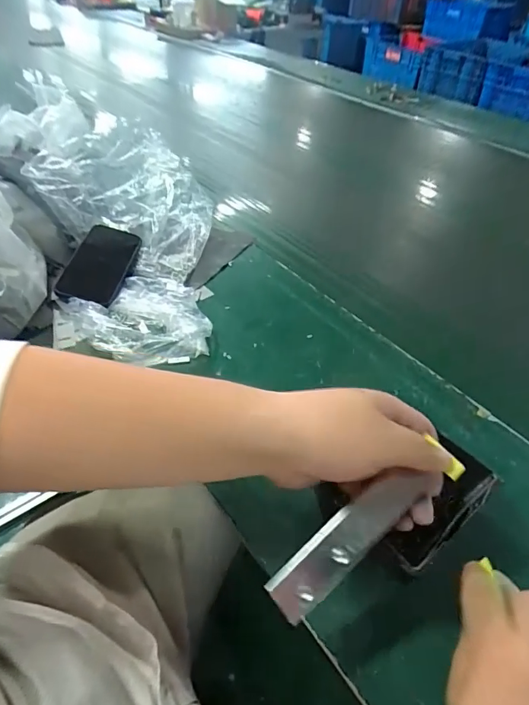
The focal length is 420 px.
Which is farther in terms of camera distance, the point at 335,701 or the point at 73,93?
the point at 73,93

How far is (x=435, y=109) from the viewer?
4.313ft

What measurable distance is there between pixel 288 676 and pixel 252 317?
0.808 metres

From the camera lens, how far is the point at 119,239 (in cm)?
68.2

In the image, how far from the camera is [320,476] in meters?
0.259

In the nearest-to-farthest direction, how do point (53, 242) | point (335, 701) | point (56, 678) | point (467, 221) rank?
point (56, 678) → point (53, 242) → point (335, 701) → point (467, 221)

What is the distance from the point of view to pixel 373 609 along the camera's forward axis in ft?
1.054

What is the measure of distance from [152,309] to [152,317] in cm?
1.1

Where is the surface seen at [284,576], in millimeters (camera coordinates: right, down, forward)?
(13, 141, 268)

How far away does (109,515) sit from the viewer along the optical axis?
0.495 meters

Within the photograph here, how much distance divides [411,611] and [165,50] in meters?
2.894

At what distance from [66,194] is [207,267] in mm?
237

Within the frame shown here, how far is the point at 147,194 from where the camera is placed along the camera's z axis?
69.6 centimetres

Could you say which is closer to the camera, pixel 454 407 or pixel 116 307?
pixel 454 407

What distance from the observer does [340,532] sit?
10.74 inches

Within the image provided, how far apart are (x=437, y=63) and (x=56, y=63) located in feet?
6.048

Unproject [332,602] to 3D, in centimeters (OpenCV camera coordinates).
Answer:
(5.2, 19.0, 32.2)

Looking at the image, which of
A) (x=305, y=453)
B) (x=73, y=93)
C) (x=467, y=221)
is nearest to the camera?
(x=305, y=453)

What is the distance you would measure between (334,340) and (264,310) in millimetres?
112

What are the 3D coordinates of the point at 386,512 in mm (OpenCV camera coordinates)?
(79, 104, 275)

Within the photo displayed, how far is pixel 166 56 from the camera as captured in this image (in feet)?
7.708

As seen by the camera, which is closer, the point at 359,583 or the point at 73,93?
the point at 359,583

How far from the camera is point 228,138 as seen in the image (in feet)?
3.754
